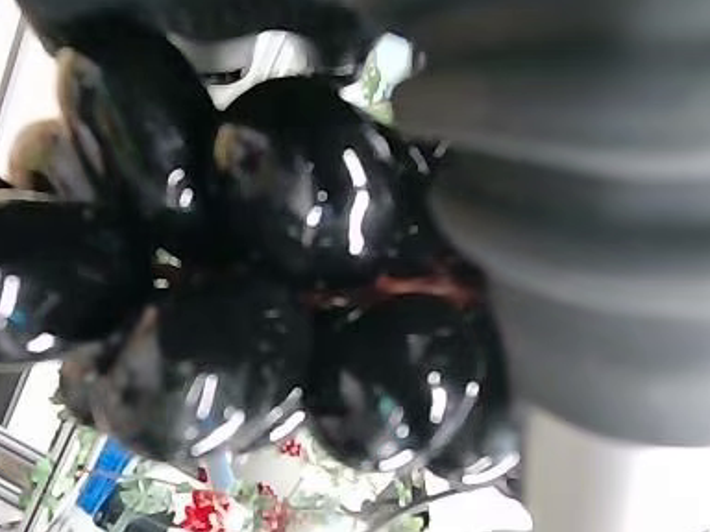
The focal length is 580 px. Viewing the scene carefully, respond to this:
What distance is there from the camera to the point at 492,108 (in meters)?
0.067

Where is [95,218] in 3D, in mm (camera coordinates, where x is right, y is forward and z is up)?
(-41, 91, 7)

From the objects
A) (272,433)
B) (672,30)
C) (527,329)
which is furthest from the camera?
(272,433)

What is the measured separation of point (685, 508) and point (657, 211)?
7.9cm

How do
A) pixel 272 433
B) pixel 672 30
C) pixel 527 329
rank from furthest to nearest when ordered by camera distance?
pixel 272 433 → pixel 527 329 → pixel 672 30

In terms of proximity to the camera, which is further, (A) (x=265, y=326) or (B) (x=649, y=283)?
(A) (x=265, y=326)

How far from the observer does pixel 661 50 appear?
5.7 cm

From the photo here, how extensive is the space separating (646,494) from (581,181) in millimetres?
74

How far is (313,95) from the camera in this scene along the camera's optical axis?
0.328ft

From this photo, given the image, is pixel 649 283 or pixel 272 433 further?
pixel 272 433

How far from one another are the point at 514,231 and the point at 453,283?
0.050m

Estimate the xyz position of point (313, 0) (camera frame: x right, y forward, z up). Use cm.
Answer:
(-0.6, 9.1, 3.7)

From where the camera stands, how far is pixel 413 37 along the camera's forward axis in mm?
73

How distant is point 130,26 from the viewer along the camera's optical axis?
0.306 ft

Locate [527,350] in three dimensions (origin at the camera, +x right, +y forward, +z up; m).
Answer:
(0.024, 0.082, -0.012)

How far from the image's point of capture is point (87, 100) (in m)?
0.091

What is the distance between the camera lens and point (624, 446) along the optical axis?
99 millimetres

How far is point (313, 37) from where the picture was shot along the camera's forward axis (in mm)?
106

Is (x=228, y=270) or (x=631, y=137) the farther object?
(x=228, y=270)

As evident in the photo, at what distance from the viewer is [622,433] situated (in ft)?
0.300

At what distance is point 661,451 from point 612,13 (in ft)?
0.243

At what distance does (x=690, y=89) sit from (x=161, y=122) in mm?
68

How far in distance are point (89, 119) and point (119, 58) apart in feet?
0.033
